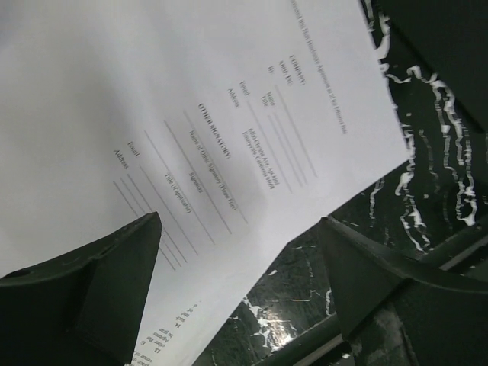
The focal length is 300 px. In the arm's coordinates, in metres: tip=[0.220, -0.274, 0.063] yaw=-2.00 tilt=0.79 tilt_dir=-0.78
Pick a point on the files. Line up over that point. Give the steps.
Files: at (191, 99)
Going straight down, the gripper lands at: (216, 205)
Gap right in the image ≈ -0.016 m
Gap up in the image ≈ 0.067 m
Image right, in the arm's axes = (cos(yaw), sin(yaw)) = (cos(-2.00), sin(-2.00)) = (-0.416, -0.909)
Image up, in the arm's axes = (-sin(yaw), cos(yaw)) = (0.909, -0.416)
Move = gap right * image right + gap up * image up = -0.016 * (-0.416, -0.909) + 0.067 * (0.909, -0.416) = (0.068, -0.013) m
Goal = tip + move = (0.220, -0.274) + (0.068, -0.013) = (0.288, -0.287) m
Length of the move = sqrt(0.068^2 + (-0.013)^2) = 0.069 m
Lined up before moving (within 0.02 m)? 0.069 >= 0.02, so no
